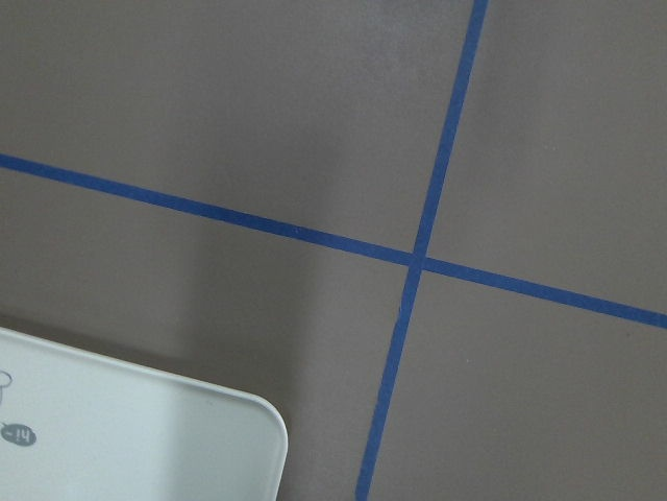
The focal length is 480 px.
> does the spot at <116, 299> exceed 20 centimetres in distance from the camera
Yes
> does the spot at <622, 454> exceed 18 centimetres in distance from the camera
Yes
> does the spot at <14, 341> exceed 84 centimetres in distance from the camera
No
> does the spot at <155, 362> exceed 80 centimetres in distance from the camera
No
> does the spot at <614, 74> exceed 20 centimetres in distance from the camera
Yes
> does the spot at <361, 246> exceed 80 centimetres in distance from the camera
No
